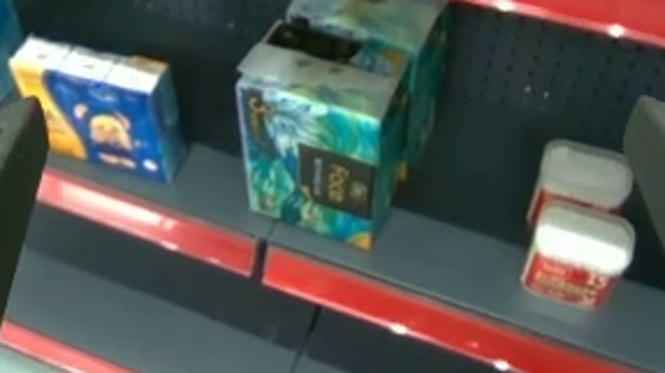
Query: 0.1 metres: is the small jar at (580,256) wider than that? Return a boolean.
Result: false
